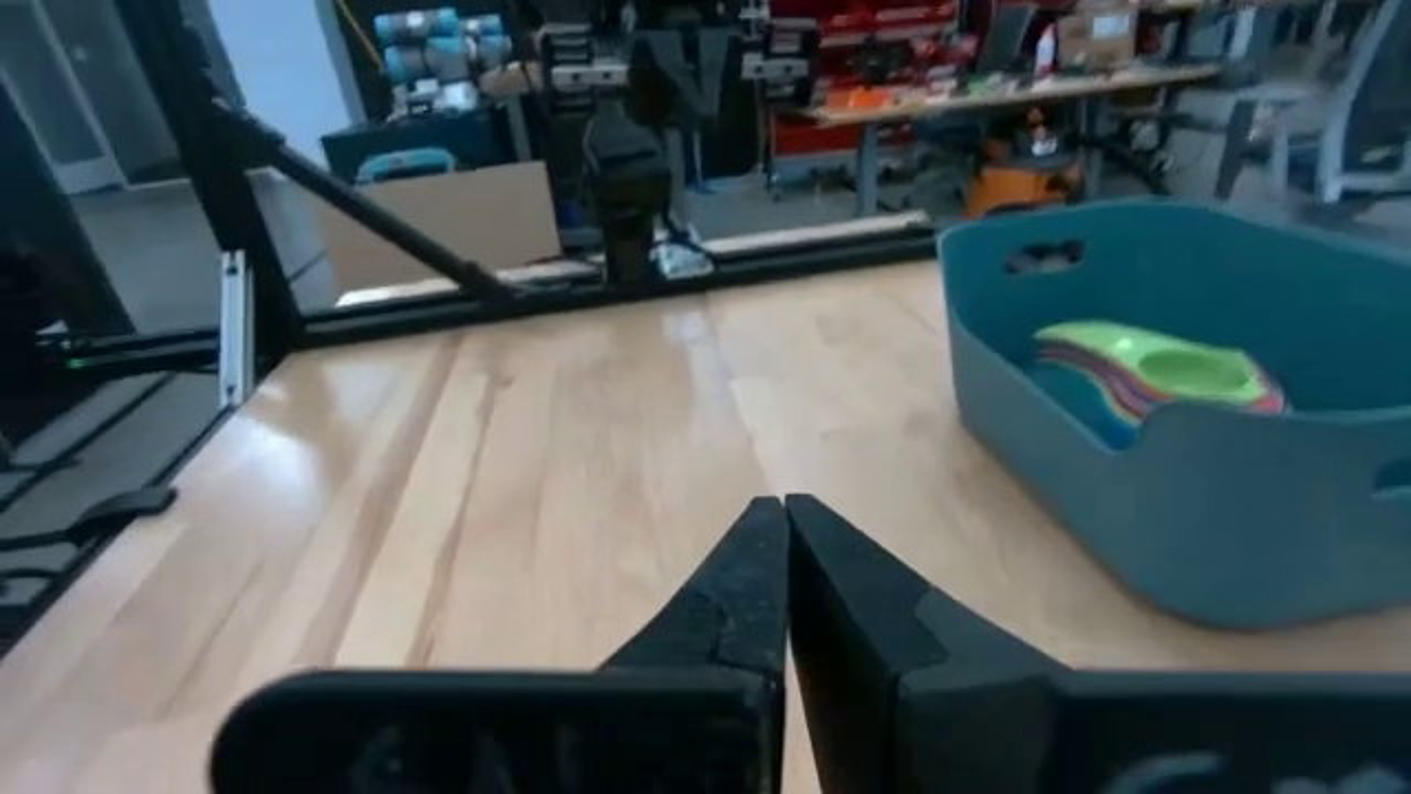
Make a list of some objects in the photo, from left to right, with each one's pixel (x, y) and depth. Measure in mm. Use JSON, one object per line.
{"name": "cardboard box", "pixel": [499, 217], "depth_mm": 2314}
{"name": "cardboard box", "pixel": [1090, 38], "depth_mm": 3414}
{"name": "teal plastic bin", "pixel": [1220, 517], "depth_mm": 276}

